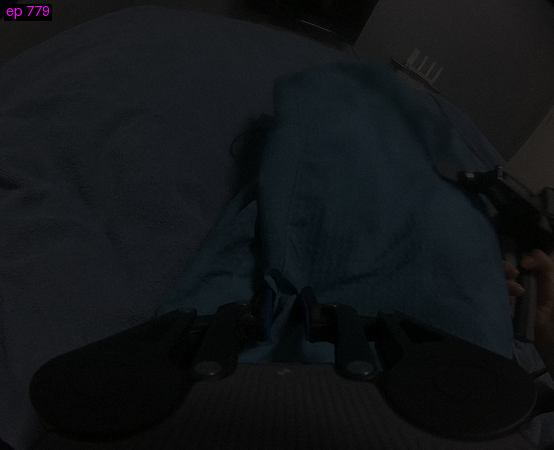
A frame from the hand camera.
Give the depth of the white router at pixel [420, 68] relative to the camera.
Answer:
around 1522 mm
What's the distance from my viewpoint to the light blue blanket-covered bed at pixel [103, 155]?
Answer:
around 194 mm
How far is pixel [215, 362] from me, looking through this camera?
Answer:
around 63 mm
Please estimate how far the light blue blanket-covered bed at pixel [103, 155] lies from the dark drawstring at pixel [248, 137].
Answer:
around 163 mm
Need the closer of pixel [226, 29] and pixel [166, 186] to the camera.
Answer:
pixel [166, 186]
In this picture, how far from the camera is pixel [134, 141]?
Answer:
around 219 mm
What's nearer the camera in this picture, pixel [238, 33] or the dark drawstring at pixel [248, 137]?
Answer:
the dark drawstring at pixel [248, 137]
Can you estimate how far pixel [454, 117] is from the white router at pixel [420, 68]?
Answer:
around 1190 mm
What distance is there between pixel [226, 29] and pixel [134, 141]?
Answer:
around 586 mm
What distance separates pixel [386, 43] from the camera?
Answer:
around 1432 mm
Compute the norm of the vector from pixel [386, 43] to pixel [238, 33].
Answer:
around 1536 mm
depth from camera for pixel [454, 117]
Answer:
around 786 mm
